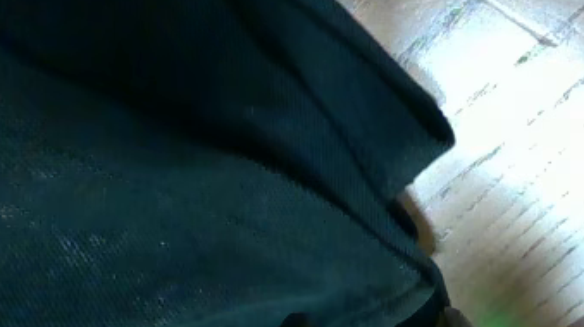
Relative to the camera, the spot at pixel (21,303) is deeper than the spot at pixel (18,93) by 2.4 cm.
The Euclidean distance from the spot at pixel (18,93) to the spot at pixel (31,252) measures 4.0 cm.
A string stretched from the spot at pixel (429,40) to the spot at pixel (30,288) would measure 10.8 cm.
The segment joining the spot at pixel (385,121) and the spot at pixel (219,183) has a length of 4.0 cm.
The spot at pixel (31,252) lies at roughly 13.7 cm from the camera.
The range from the camera to the spot at pixel (219,183) is 13.0 cm.
Seen from the camera, of the spot at pixel (30,288) and the spot at pixel (429,40) the further one is the spot at pixel (30,288).
The depth at the spot at pixel (385,121) is 12.8 cm.
